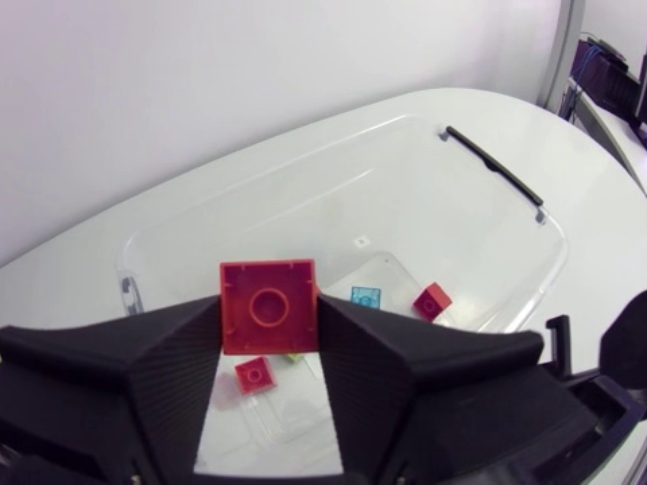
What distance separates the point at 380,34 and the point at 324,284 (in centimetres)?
48.2

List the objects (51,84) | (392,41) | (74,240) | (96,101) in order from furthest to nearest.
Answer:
(392,41) → (74,240) → (96,101) → (51,84)

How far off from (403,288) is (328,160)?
0.626 ft

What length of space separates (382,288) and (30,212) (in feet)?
1.84

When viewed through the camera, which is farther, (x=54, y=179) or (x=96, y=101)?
(x=54, y=179)

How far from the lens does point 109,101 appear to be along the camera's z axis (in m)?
0.32

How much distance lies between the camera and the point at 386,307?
1.109 feet

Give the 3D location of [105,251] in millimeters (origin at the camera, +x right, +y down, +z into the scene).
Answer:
(-321, 19, 372)

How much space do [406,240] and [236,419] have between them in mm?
292

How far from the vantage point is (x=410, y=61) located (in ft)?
1.91

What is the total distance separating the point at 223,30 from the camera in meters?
0.34

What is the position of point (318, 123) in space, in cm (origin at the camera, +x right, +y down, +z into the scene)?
(-0.4, -22.3, 54.5)

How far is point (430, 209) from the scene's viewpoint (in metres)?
0.42

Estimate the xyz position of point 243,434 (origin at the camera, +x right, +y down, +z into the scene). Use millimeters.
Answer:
(-70, 193, 253)

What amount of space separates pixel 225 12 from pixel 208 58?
7.5 centimetres

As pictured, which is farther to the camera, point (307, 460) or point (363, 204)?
point (363, 204)

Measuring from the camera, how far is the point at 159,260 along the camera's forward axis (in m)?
0.20

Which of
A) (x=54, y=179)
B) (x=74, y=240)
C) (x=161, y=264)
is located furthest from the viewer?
(x=74, y=240)

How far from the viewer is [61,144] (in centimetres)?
30.6

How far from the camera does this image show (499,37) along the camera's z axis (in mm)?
685

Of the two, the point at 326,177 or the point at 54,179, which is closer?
the point at 326,177

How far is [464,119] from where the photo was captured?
569 millimetres

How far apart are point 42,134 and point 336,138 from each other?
0.48 metres
